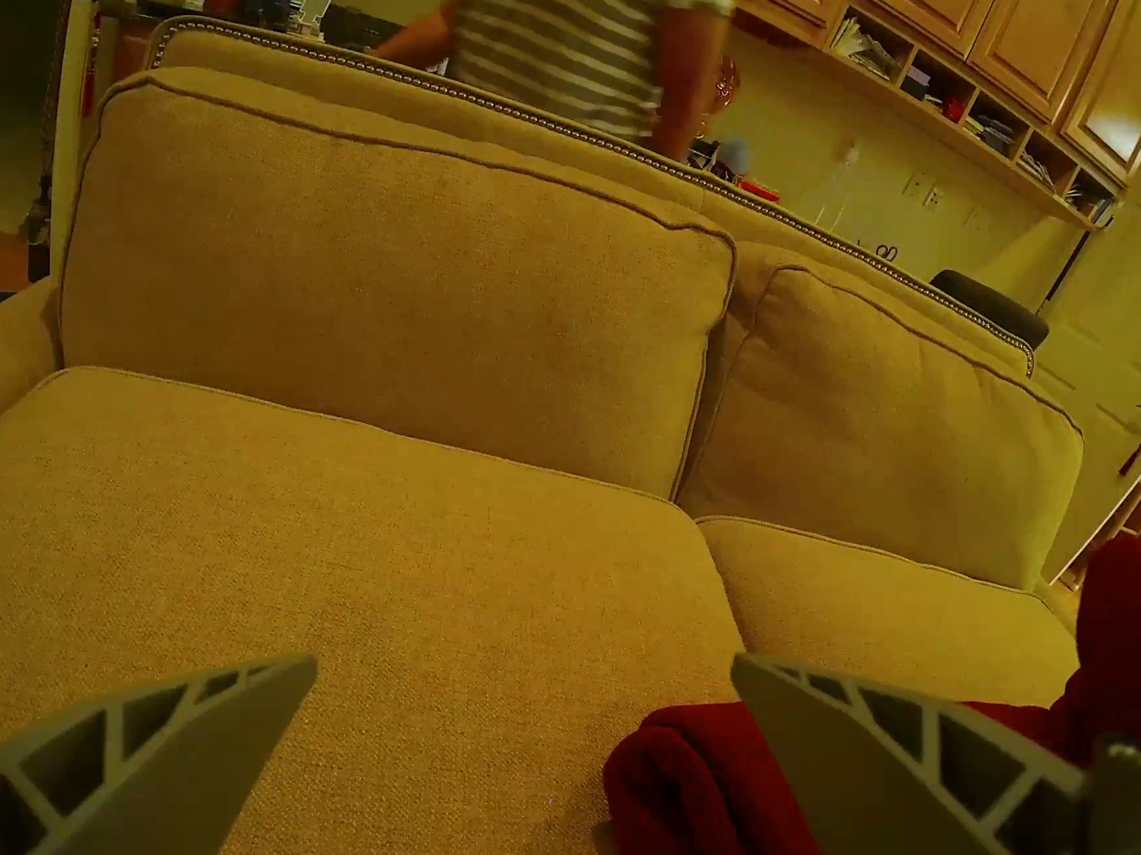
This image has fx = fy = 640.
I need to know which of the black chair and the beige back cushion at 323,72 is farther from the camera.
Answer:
black chair
